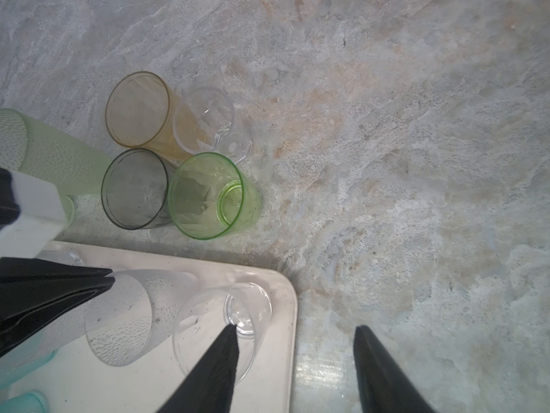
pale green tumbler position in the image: 48,150
